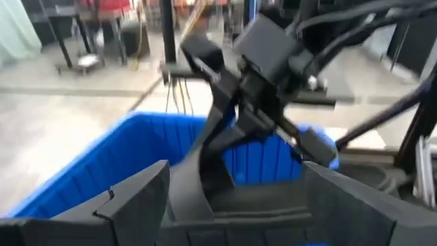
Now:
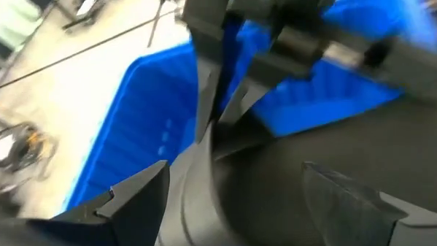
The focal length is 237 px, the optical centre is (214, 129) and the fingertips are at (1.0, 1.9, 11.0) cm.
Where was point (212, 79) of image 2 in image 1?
[215, 120]
